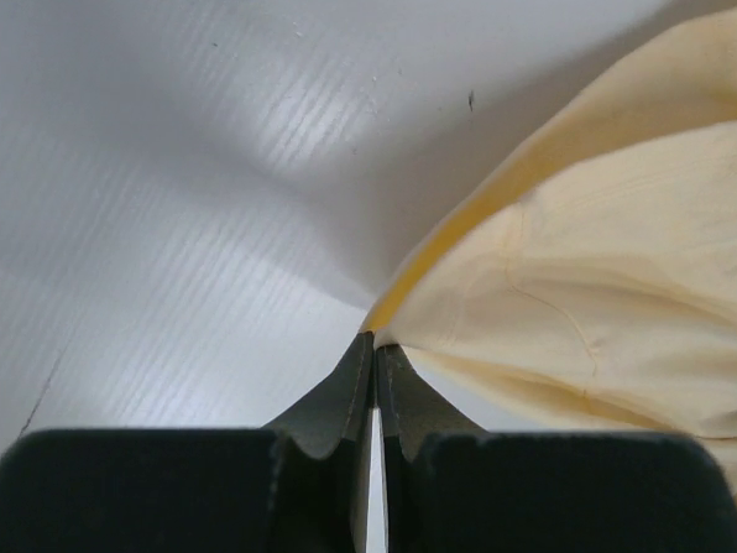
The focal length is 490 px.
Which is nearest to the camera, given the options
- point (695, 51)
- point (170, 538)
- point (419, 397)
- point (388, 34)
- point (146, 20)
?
point (170, 538)

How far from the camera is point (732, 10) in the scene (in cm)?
18.8

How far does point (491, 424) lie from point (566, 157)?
142 millimetres

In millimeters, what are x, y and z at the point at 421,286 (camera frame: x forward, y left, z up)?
(186, -20, -4)

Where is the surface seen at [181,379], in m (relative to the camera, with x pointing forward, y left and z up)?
(0.209, 0.081, -0.044)

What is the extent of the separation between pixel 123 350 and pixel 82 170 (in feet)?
0.240

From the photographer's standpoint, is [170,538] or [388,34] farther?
[388,34]

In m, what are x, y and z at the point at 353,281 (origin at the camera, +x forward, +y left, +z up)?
(0.212, 0.007, -0.002)

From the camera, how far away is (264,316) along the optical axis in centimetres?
20.7

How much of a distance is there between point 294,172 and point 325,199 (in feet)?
0.054

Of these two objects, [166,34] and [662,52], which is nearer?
[166,34]

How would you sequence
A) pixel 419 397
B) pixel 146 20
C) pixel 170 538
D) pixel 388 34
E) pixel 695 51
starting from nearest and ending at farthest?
pixel 170 538, pixel 419 397, pixel 146 20, pixel 388 34, pixel 695 51

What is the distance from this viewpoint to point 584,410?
0.237 metres

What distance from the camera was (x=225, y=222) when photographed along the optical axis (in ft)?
0.600

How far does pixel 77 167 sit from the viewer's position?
160 mm

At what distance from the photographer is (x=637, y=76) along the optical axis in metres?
0.191

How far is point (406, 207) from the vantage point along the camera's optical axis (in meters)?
0.203

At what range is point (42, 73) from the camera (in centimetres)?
14.5

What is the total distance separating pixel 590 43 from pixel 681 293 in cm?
12.2

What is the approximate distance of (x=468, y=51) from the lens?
7.08 inches

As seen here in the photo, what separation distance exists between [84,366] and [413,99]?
0.542 ft

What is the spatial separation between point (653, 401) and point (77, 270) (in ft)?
0.880

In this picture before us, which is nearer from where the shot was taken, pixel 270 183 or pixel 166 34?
pixel 166 34
